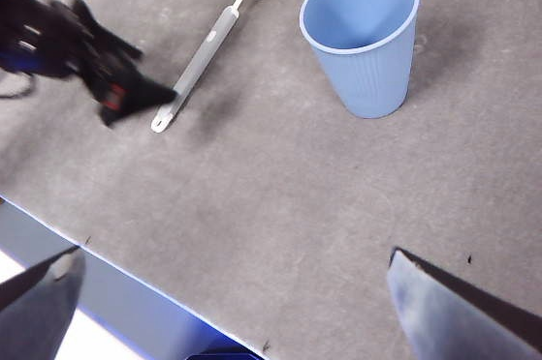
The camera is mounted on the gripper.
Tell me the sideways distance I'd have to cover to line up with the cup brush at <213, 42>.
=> 1.1 in left.
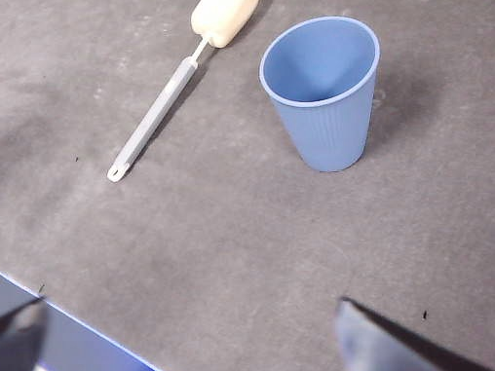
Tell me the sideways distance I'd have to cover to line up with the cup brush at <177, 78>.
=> 0.7 in left.
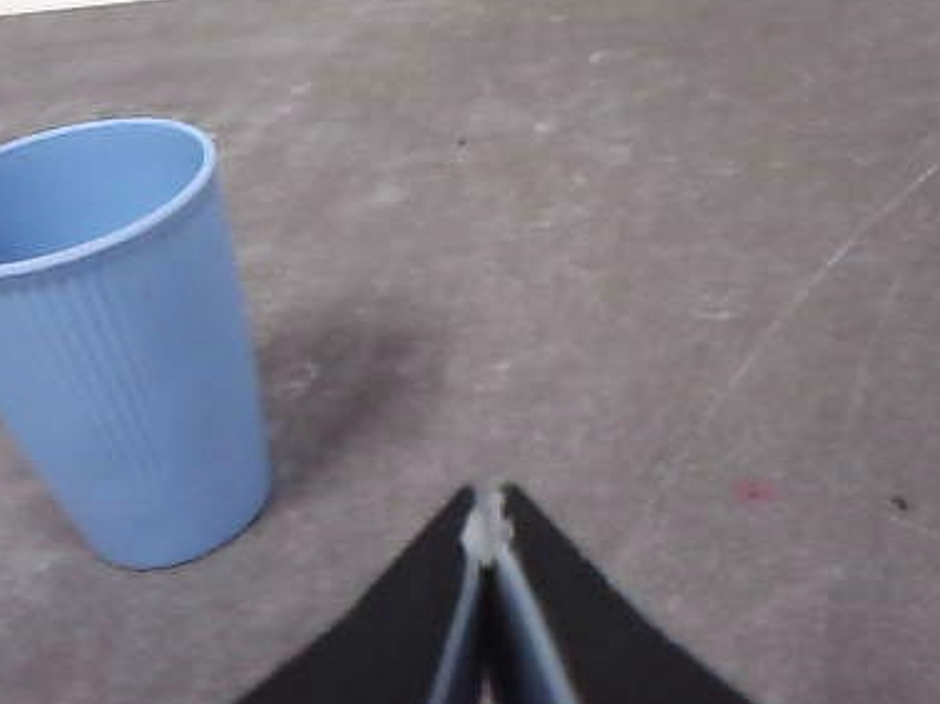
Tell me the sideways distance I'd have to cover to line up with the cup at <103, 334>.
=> 3.6 in left.
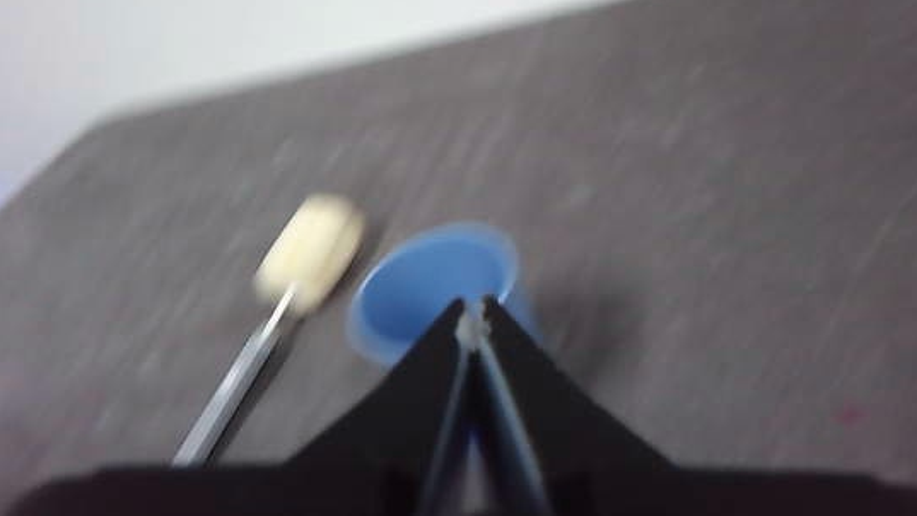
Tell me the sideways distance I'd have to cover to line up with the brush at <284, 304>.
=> 5.3 in left.
